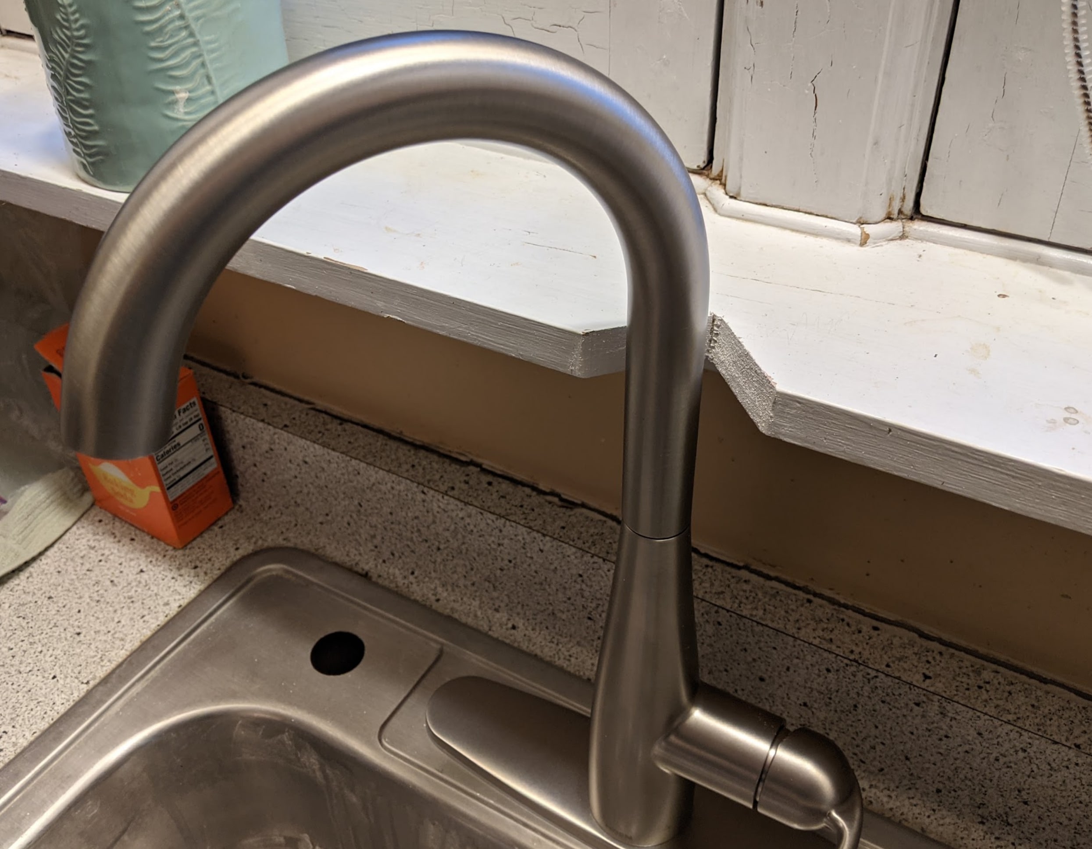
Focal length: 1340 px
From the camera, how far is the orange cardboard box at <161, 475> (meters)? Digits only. 0.759
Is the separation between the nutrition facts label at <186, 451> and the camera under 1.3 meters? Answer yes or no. Yes.
